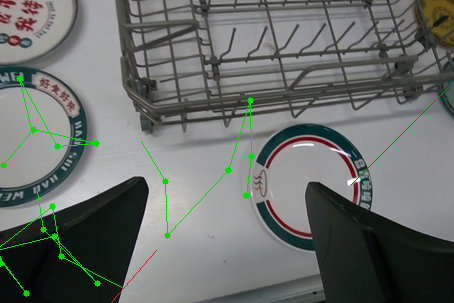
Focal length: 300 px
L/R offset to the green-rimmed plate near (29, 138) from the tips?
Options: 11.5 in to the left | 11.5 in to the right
11.5 in to the left
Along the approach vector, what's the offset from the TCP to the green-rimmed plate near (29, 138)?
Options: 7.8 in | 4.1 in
7.8 in
